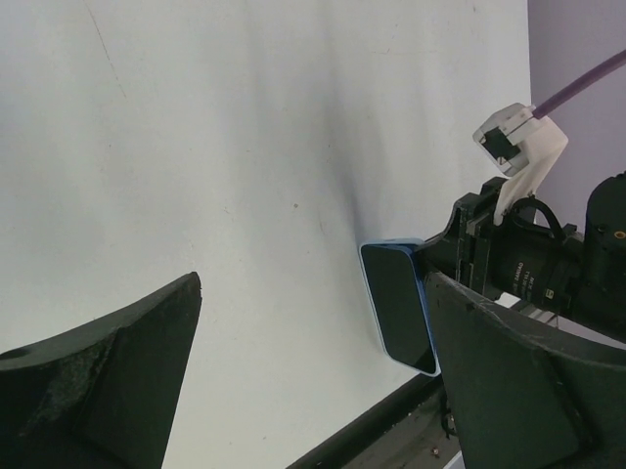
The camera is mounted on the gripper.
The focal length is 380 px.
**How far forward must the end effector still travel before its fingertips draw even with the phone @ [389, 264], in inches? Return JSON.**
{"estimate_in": 5.6}

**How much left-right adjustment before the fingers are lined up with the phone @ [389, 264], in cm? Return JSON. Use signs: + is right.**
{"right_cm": 7.6}

